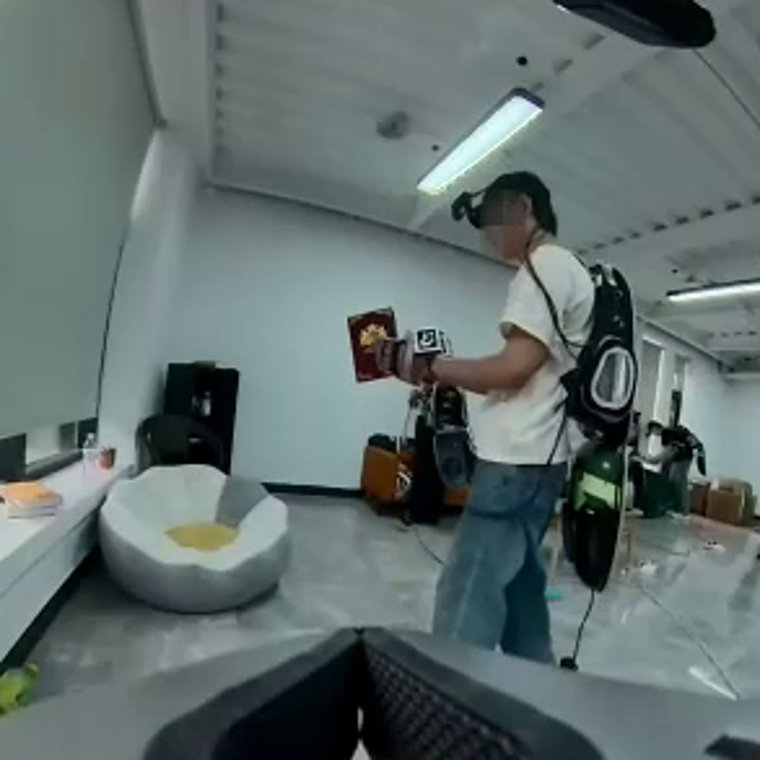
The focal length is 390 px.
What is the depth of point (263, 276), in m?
3.186
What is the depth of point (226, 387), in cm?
286.8
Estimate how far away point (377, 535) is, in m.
2.647
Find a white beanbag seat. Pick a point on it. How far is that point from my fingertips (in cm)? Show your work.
Where the fingertips would meet: at (375, 618), depth: about 11.0 cm
White beanbag seat: at (175, 579), depth: about 133.8 cm
Forward = object depth - fingertip depth = 133.8 - 11.0 = 122.8 cm
Right of the fingertips: about -65.1 cm
Down from the fingertips: about 47.0 cm
Straight-line distance = sqrt(forward^2 + right^2 + down^2) = sqrt(122.8^2 + (-65.1)^2 + 47.0^2) = 146.7 cm
